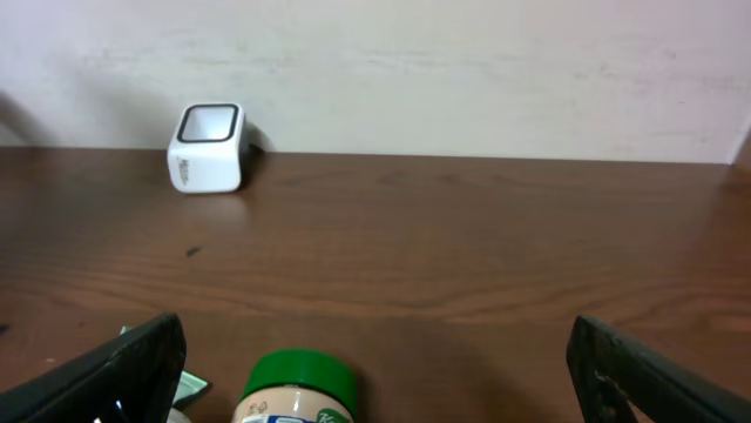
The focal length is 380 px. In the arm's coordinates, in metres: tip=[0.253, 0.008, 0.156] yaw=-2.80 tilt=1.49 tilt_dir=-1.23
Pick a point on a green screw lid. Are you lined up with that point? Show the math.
Green screw lid: pixel (303, 368)
Going straight down, the gripper lands: below the picture
Gap right in the picture ≈ -0.039 m
Gap up in the picture ≈ 0.071 m
Picture right, in the arm's axes = (cos(yaw), sin(yaw)) = (cos(-2.80), sin(-2.80)) = (-0.942, -0.335)
Picture up, in the arm's axes = (-sin(yaw), cos(yaw)) = (0.335, -0.942)
Move = gap right × picture right + gap up × picture up = -0.039 × (-0.942, -0.335) + 0.071 × (0.335, -0.942) = (0.061, -0.054) m
Goal = tip + move = (0.253, 0.008) + (0.061, -0.054) = (0.314, -0.046) m
Length of the move = √(0.061² + (-0.054)²) = 0.081 m
Lined up (within 0.02 m)? 0.081 ≥ 0.02, so no
